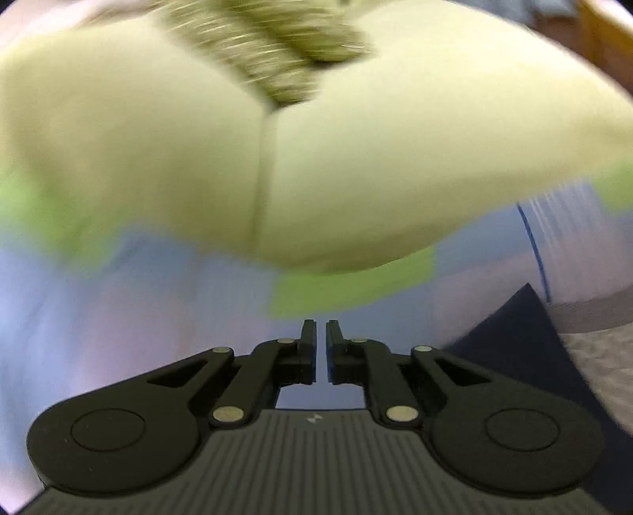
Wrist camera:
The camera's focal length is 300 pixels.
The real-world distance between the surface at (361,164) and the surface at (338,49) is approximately 36.7 centimeters.
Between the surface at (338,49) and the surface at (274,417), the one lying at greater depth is the surface at (338,49).
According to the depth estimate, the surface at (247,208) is 32.5 centimeters from the camera.
